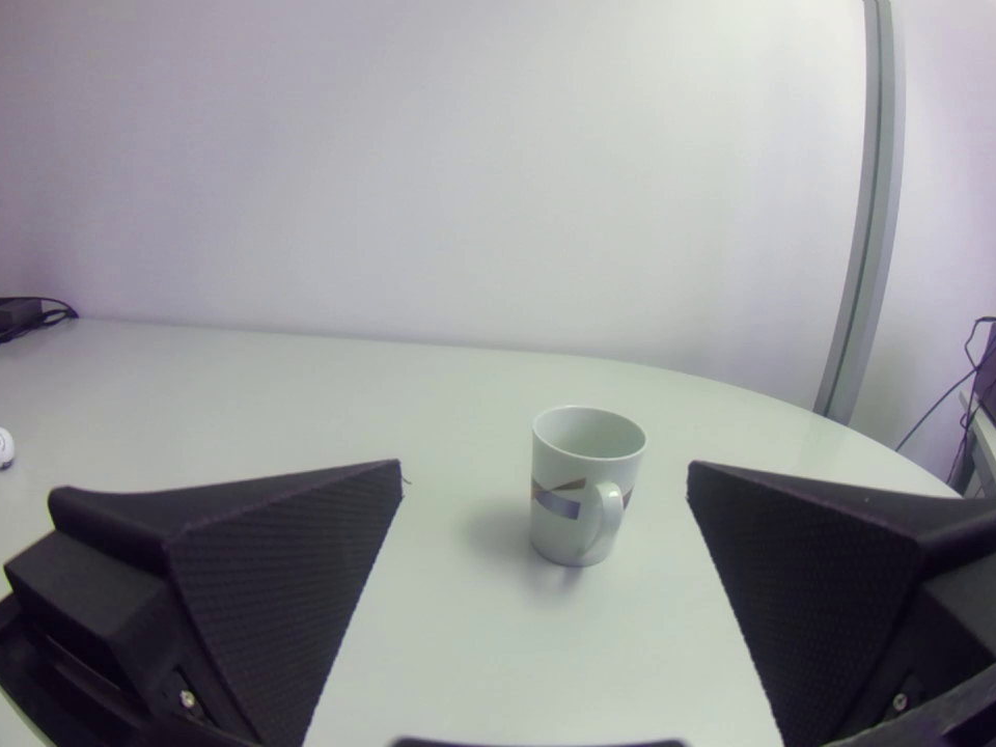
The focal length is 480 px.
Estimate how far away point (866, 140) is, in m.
0.543
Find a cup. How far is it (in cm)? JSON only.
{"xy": [589, 442], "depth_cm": 36.4}
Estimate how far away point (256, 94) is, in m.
0.625
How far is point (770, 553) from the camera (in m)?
0.072
